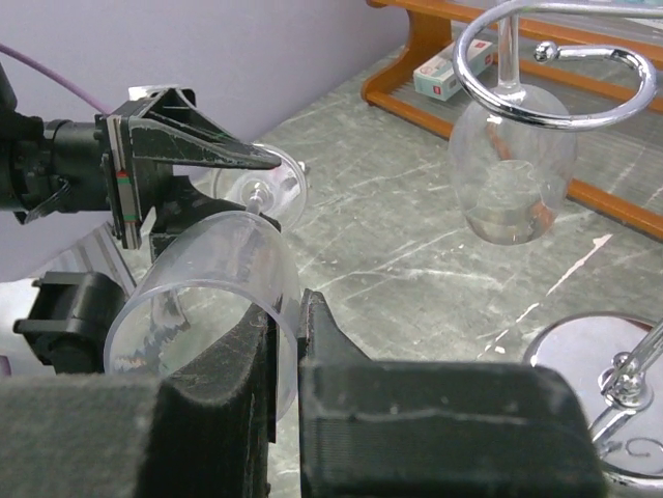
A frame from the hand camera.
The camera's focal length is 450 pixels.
Measured in 3D, the distance from the surface at 255,336 to the surface at 405,266 is 418 mm.
Depth comparison of the surface at 131,431 and the surface at 17,342: the farther is the surface at 17,342.
Looking at the surface at 605,380 and the surface at 642,364, what sits nearer the lens is the surface at 642,364.
